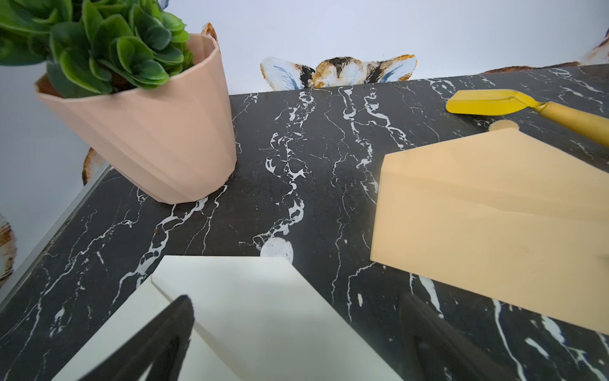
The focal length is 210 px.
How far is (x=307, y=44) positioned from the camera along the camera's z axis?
0.371 metres

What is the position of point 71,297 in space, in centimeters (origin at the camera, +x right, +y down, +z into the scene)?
(-18.8, 8.6, 17.6)

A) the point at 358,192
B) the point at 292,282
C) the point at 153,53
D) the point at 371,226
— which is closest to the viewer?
the point at 153,53

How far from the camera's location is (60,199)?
0.284 metres

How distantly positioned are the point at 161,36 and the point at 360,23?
327mm

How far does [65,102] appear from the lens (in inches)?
5.26

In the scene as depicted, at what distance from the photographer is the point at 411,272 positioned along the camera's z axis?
0.557 ft

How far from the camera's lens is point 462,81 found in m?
0.379

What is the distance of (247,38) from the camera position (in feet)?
1.189

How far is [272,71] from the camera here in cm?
39.9

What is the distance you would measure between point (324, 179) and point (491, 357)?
0.180 m

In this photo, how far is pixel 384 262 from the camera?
0.176m

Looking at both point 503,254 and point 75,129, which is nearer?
point 75,129

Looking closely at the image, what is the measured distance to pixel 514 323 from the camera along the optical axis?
14.5 cm

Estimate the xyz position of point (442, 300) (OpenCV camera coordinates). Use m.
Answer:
(0.107, 0.079, 0.157)

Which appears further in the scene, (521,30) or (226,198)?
(521,30)

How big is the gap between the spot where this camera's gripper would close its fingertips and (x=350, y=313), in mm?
80

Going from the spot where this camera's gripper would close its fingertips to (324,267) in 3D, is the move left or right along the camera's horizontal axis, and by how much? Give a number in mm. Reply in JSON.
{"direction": "right", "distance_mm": 23}

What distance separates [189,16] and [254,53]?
0.357 ft

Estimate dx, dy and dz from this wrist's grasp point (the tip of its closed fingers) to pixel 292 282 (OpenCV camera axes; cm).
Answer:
(-0.4, 2.2, 7.7)

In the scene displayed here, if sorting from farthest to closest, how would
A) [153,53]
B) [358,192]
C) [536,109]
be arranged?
[536,109], [358,192], [153,53]

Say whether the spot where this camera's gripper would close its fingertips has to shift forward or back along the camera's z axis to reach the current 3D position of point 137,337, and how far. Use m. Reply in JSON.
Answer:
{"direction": "back", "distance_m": 0.025}

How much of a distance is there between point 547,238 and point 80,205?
0.489 meters

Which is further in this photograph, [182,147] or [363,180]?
[363,180]

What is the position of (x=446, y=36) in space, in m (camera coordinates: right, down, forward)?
(0.259, -0.244, 0.369)

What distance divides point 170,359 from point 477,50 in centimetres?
56.7

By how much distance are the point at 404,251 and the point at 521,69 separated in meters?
0.495
